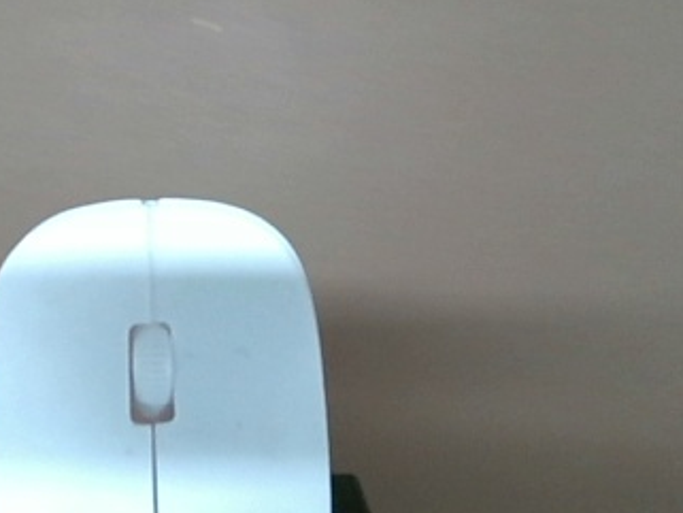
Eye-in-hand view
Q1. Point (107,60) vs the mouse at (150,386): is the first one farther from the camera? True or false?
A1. True

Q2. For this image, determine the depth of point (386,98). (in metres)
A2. Its depth is about 0.347 metres.

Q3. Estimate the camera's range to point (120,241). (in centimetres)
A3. Looks like 13.3 centimetres.

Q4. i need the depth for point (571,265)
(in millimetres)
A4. It's 362 millimetres away.

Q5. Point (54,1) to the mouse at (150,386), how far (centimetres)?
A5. I'd say 25.0 centimetres.

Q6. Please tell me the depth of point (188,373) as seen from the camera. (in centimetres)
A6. That's 13.4 centimetres.

